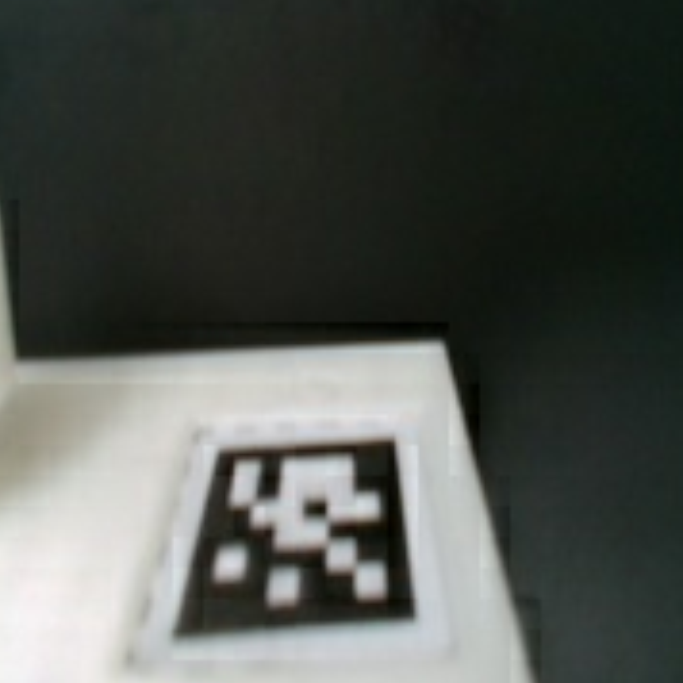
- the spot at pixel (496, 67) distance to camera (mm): 87
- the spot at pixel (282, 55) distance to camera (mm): 86
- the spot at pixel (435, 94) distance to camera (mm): 87
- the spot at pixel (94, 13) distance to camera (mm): 85
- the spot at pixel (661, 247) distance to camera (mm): 91
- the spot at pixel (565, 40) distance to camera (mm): 86
